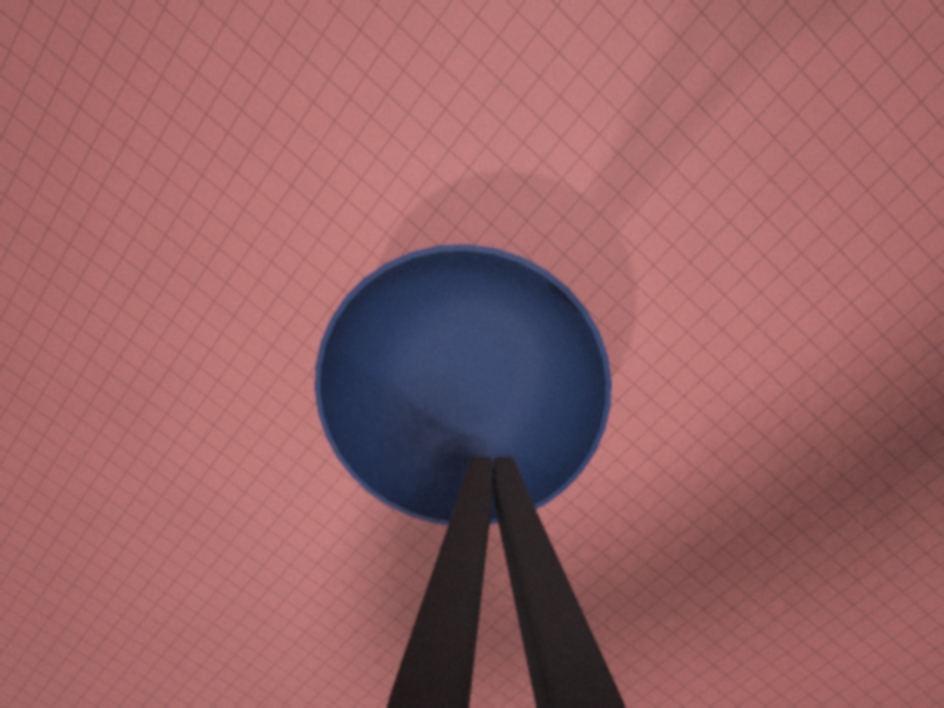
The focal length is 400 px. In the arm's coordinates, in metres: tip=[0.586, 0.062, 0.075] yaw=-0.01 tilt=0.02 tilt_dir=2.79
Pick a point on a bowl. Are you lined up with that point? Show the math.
Bowl: at (460, 378)
Where the gripper would land: (490, 384)
Error right in the picture ≈ -0.018 m
Error up in the picture ≈ 0.004 m
Picture right, in the arm's axes = (cos(yaw), sin(yaw)) = (cos(-0.01), sin(-0.01)) = (1.000, -0.010)
Picture up, in the arm's axes = (-sin(yaw), cos(yaw)) = (0.010, 1.000)
Move = error right × picture right + error up × picture up = -0.018 × (1.000, -0.010) + 0.004 × (0.010, 1.000) = (-0.018, 0.004) m
New position = tip + move = (0.586, 0.062) + (-0.018, 0.004) = (0.568, 0.066) m
Distance to move = √((-0.018)² + 0.004²) = 0.018 m
Lined up (within 0.02 m)? 0.018 < 0.02, so yes
